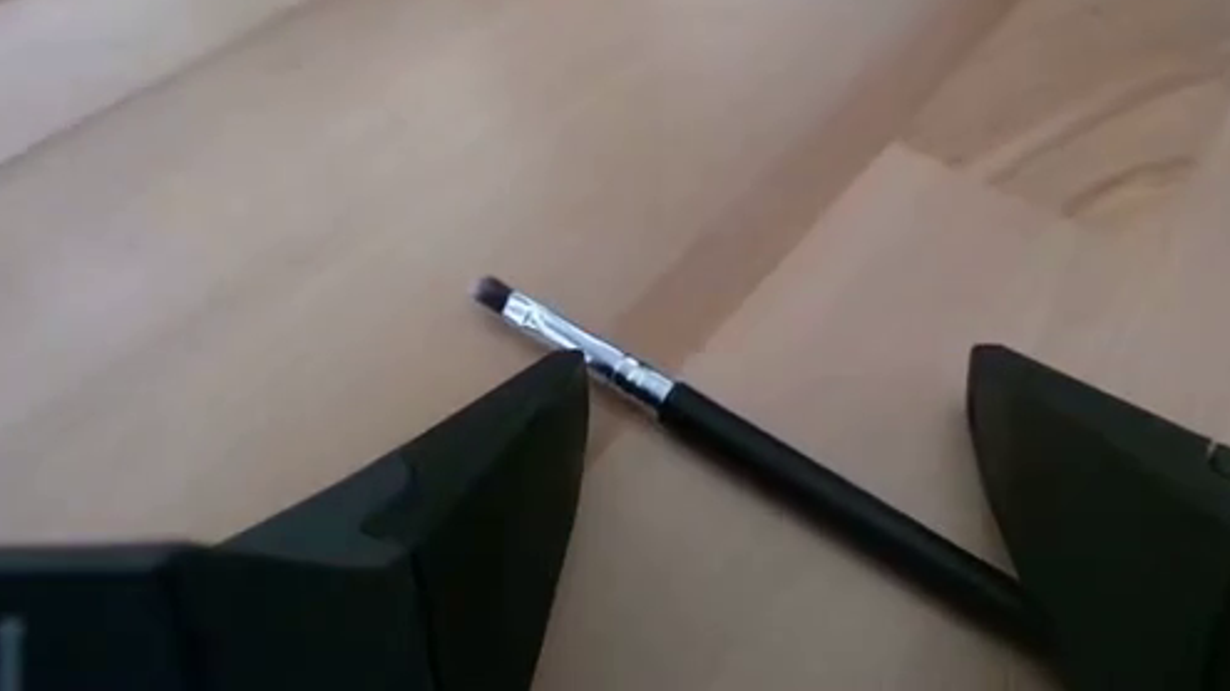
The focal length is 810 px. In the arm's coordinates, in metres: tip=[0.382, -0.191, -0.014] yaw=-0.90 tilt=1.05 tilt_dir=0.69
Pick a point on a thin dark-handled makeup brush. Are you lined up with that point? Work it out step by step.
Thin dark-handled makeup brush: at (982, 592)
Where the gripper would land if it went straight down: (784, 390)
Error right in the image ≈ 0.019 m
Error up in the image ≈ -0.029 m
Image right, in the arm's axes = (cos(yaw), sin(yaw)) = (cos(-0.90), sin(-0.90)) = (0.622, -0.783)
Image up, in the arm's axes = (-sin(yaw), cos(yaw)) = (0.783, 0.622)
Move = error right × image right + error up × image up = 0.019 × (0.622, -0.783) + (-0.029) × (0.783, 0.622) = (-0.011, -0.033) m
Goal = tip + move = (0.382, -0.191) + (-0.011, -0.033) = (0.371, -0.224) m
Distance to move = √((-0.011)² + (-0.033)²) = 0.035 m
Lined up (within 0.02 m)? 0.035 ≥ 0.02, so no
